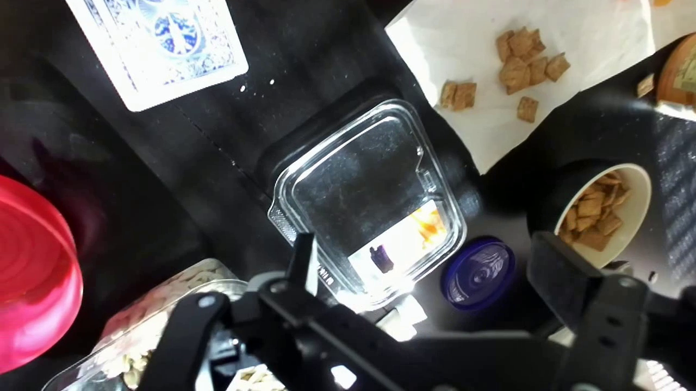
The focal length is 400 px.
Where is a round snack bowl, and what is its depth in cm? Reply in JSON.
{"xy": [637, 201], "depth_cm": 37.3}
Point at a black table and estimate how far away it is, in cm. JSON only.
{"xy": [179, 190], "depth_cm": 26.3}
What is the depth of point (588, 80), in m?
0.354
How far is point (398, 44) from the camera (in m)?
0.274
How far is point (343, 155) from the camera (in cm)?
29.9
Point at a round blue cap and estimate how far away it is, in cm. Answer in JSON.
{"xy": [478, 274], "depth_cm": 42.4}
